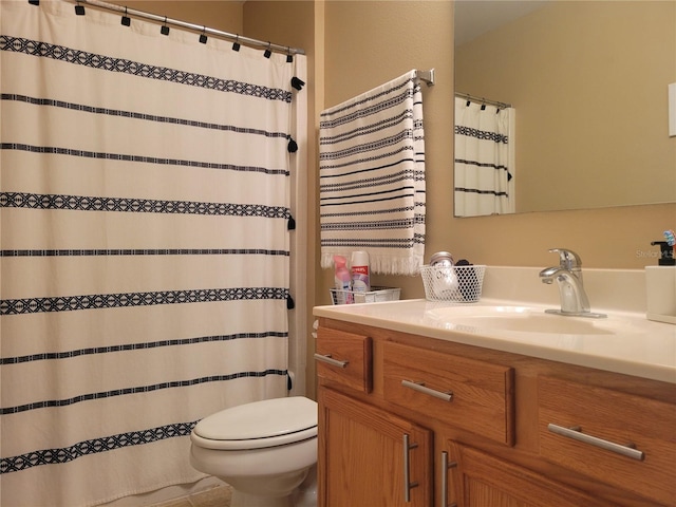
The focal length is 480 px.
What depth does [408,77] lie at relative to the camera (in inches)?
61.9

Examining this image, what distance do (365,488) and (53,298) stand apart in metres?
1.28

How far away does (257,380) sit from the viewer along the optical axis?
2066 millimetres

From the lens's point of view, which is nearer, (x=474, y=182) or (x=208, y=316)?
(x=474, y=182)

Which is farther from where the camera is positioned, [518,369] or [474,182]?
[474,182]

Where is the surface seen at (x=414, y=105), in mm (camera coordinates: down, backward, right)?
(-488, -1572, 252)

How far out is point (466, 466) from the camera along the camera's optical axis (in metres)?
0.83

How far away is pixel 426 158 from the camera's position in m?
1.62

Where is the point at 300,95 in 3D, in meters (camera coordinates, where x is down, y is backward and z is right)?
(-0.71, -2.16, -0.17)

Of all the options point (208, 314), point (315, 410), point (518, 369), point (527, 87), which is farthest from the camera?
point (208, 314)

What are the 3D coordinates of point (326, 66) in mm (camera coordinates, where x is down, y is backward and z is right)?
(-843, -2150, -50)

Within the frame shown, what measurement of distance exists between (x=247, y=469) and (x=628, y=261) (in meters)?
1.15

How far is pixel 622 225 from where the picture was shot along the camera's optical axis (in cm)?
111

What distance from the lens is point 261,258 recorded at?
2061 mm

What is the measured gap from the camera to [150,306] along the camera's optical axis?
72.6 inches

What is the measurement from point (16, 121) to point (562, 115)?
1.71m

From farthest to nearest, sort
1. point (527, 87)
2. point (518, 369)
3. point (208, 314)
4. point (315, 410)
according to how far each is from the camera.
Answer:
point (208, 314) > point (315, 410) > point (527, 87) > point (518, 369)

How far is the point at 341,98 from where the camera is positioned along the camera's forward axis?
2.05 m

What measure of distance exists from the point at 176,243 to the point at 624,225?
1.52 metres

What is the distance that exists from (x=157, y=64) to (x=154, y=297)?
90 cm

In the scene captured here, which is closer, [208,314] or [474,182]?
[474,182]

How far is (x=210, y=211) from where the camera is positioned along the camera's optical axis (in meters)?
1.96

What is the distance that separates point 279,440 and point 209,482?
0.80 m
